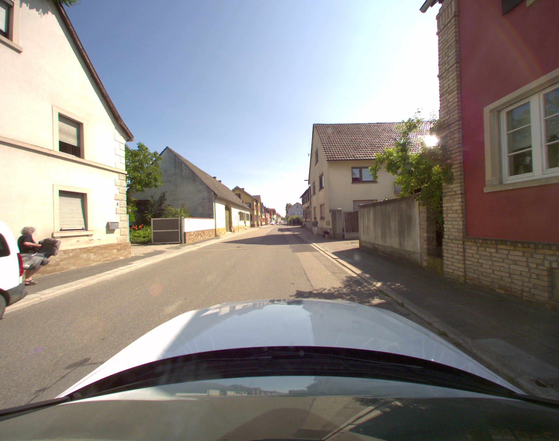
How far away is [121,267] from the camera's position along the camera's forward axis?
24.6 ft

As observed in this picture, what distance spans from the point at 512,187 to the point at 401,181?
271cm

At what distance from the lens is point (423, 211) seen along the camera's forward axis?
5.70m

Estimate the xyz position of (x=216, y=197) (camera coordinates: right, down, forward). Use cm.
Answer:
(-737, -235, 2313)

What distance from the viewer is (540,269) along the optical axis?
3.12 meters

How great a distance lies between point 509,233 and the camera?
3.57 meters

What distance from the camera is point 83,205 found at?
26.3ft

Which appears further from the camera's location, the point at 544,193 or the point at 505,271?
the point at 505,271

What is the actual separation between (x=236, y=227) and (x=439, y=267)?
30336 millimetres

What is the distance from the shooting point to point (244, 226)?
133 feet

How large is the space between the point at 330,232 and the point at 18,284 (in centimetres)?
1462

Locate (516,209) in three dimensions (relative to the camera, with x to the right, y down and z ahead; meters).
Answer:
(3.85, -0.17, 3.46)

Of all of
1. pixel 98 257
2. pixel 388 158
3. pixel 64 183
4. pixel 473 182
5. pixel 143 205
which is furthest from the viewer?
pixel 143 205

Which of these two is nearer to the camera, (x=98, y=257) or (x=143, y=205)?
(x=98, y=257)

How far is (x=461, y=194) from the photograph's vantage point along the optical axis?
14.4ft

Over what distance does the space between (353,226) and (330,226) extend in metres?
2.18

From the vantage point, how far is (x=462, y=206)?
4.41 metres

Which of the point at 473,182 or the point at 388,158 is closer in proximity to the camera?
the point at 473,182

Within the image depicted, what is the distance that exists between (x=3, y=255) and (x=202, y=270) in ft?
13.1

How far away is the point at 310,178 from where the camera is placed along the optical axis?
24887mm

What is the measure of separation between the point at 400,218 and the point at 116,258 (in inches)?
448

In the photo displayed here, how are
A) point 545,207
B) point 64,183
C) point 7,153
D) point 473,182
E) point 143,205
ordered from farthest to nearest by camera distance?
point 143,205 → point 64,183 → point 7,153 → point 473,182 → point 545,207

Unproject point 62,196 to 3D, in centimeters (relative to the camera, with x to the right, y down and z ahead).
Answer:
(-778, -80, 735)
